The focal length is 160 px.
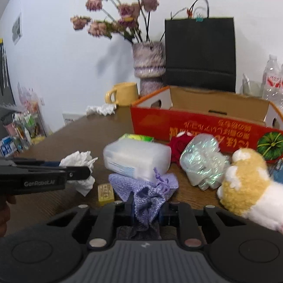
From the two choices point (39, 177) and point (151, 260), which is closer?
point (151, 260)

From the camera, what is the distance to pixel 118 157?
8.91 inches

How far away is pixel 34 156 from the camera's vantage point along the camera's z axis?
13.85 inches

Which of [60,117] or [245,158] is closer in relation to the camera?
[245,158]

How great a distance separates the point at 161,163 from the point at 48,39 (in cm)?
137.9

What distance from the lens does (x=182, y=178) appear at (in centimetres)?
23.2

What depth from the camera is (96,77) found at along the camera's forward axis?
89.4cm

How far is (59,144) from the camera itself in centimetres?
38.7

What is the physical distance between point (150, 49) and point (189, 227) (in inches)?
24.03

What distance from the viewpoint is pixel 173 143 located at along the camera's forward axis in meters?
0.269

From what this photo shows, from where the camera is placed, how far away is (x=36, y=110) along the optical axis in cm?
147.2

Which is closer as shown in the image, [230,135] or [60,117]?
[230,135]

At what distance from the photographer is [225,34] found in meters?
0.376

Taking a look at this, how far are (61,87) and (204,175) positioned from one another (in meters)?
1.249

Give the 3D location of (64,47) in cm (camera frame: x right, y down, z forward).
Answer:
(-53.5, -67.1, 90.5)

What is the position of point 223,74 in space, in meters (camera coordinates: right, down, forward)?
(0.261, -0.223, 0.445)

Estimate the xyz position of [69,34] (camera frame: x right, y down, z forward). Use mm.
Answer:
(-481, -723, 834)

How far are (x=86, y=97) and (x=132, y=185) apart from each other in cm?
98.6

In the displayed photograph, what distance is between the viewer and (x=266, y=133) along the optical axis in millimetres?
212

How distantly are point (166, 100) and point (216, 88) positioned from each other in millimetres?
185

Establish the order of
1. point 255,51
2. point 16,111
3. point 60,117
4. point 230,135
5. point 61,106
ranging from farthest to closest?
point 16,111, point 60,117, point 61,106, point 255,51, point 230,135

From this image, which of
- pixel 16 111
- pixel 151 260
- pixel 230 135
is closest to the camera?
pixel 151 260

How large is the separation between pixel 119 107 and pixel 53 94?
3.169 ft
